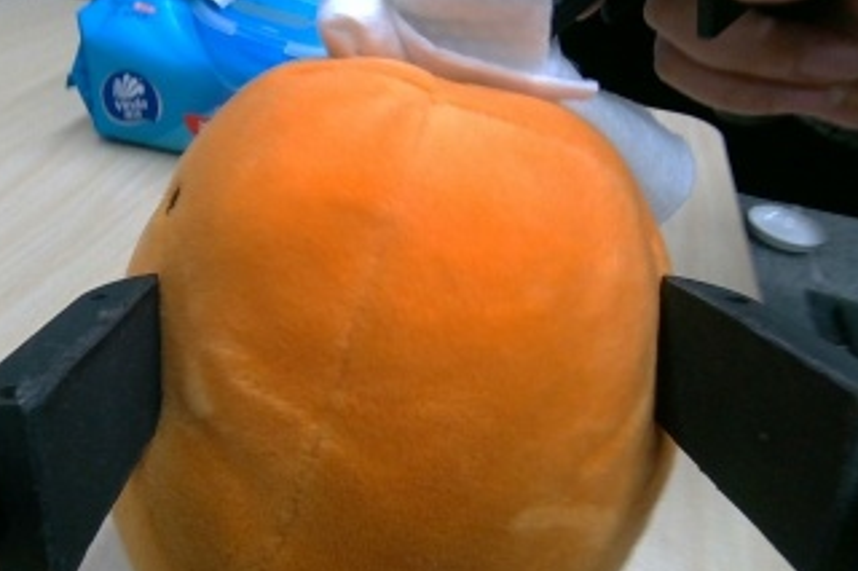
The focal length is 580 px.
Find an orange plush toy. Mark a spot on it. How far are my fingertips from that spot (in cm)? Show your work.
Where the fingertips would meet: pixel (403, 304), depth ≈ 11.4 cm
Orange plush toy: pixel (403, 250), depth ≈ 7.3 cm
Forward = object depth - fingertip depth = 7.3 - 11.4 = -4.1 cm
Right of the fingertips ≈ -0.3 cm
Down from the fingertips ≈ -0.9 cm
Total distance = sqrt(forward^2 + right^2 + down^2) = sqrt((-4.1)^2 + (-0.3)^2 + (-0.9)^2) = 4.2 cm
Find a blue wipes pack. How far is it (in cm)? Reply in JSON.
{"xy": [205, 20], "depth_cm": 28.7}
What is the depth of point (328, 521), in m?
0.07
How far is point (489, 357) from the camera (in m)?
0.07
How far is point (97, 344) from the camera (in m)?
0.07
